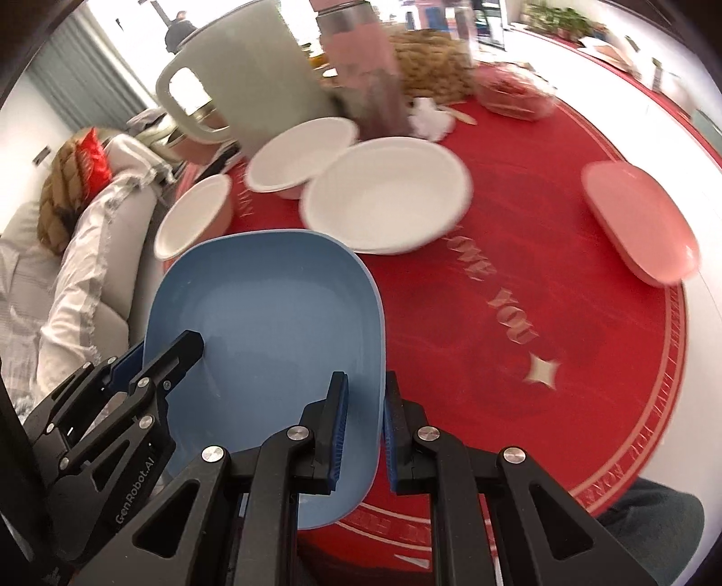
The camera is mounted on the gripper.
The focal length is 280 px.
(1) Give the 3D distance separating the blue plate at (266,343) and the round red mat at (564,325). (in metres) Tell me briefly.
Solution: Just about 0.193 metres.
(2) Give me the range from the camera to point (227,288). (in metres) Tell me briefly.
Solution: Somewhere near 0.150 metres.
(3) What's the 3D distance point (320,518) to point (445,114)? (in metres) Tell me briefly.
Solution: It comes to 0.363 metres.
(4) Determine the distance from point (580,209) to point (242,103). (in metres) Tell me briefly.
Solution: Approximately 0.368 metres.
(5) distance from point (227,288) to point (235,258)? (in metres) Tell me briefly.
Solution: They're about 0.019 metres apart.
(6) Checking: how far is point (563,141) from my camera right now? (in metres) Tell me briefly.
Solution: It's roughly 0.221 metres from the lens.
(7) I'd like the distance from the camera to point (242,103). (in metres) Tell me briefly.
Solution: Estimated at 0.231 metres.
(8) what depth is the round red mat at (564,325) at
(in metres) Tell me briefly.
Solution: About 0.158 metres.
